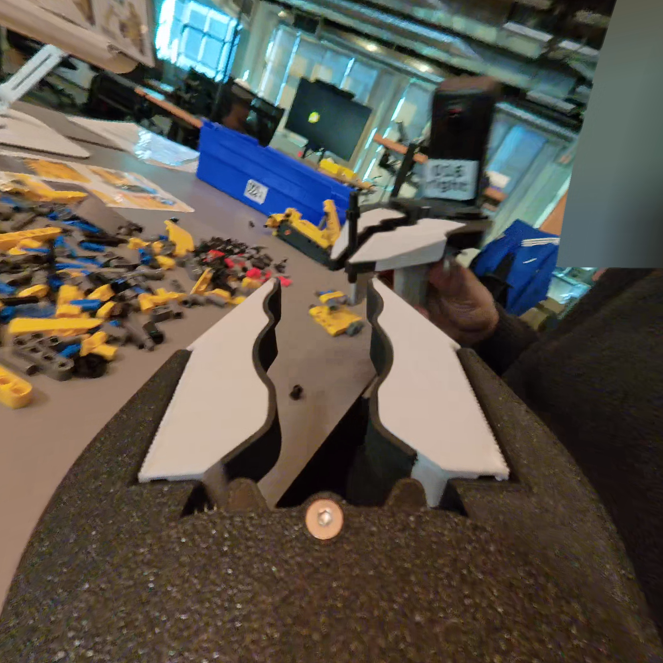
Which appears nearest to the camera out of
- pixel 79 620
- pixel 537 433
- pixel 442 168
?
pixel 79 620

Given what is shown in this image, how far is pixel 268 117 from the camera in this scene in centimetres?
206.4

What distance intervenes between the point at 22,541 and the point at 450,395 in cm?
14.5

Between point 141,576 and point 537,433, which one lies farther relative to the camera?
point 537,433

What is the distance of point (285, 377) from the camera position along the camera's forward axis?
23.8 centimetres

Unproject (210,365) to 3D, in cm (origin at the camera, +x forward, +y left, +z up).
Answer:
(8.8, 3.3, -0.9)

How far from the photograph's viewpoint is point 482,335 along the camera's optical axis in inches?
11.81

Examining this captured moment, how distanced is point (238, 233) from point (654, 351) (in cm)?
44.6

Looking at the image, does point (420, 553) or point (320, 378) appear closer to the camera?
point (420, 553)

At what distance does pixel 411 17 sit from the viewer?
4.15 meters

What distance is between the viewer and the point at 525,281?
2134 mm

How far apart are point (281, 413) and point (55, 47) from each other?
537 mm

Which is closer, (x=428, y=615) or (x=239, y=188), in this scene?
(x=428, y=615)

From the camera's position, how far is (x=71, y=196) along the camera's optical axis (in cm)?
30.7

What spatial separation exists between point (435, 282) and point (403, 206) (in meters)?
0.06

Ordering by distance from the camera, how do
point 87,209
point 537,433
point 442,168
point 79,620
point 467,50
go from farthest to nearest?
point 467,50 → point 87,209 → point 442,168 → point 537,433 → point 79,620

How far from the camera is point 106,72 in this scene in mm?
2977

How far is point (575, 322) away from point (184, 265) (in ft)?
1.10

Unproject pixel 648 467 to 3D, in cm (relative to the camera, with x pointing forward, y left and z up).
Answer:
(14.3, -13.5, -5.8)

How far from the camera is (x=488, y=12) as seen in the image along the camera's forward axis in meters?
3.54

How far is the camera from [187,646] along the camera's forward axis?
0.137ft

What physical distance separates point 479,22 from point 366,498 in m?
5.33

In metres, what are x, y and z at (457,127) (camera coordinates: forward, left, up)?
(0.222, -0.089, 0.145)
